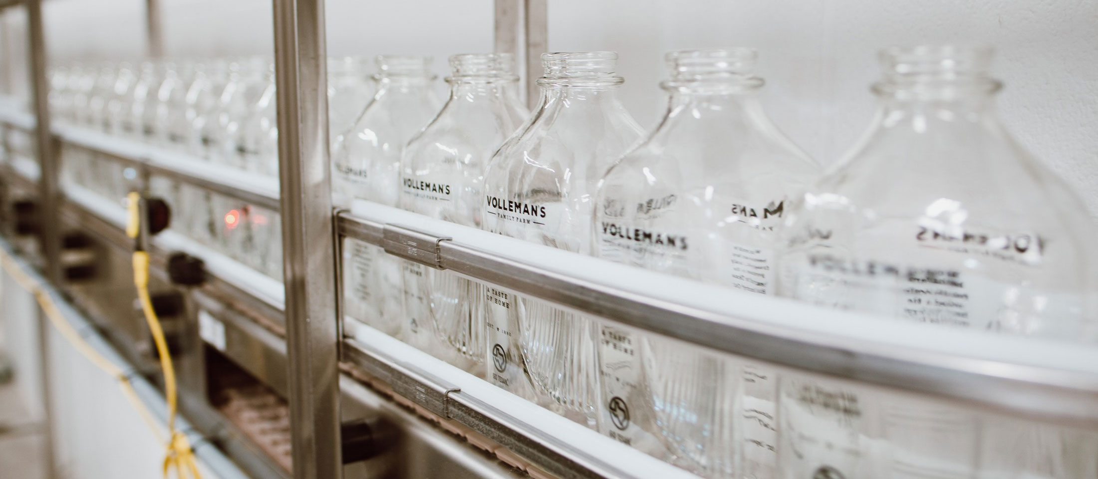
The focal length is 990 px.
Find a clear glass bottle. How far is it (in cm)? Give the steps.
Position in the image: (559, 220)
Endpoints: (536, 398), (572, 55)
Span in pixels = √((572 - 536)² + (398 - 55)²) = 345 px
True span ≈ 21.7 cm
Distance from the camera = focal length · true span / span in pixels = 990 · 21.7 / 345 = 62.3 cm
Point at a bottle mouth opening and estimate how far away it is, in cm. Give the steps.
Position in the image: (936, 63)
Endpoints: (881, 64), (990, 63)
Span in pixels = √((990 - 881)² + (64 - 63)²) = 109 px
True span ≈ 5.0 cm
Distance from the camera = focal length · true span / span in pixels = 990 · 5.0 / 109 = 45.4 cm
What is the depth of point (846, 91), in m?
0.70
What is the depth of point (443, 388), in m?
0.68
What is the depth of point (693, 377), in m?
0.55
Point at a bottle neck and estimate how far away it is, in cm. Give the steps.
Position in the image: (938, 101)
Endpoints: (881, 101), (994, 101)
Span in pixels = 994 - 881 = 113 px
True span ≈ 5.3 cm
Distance from the camera = focal length · true span / span in pixels = 990 · 5.3 / 113 = 46.4 cm
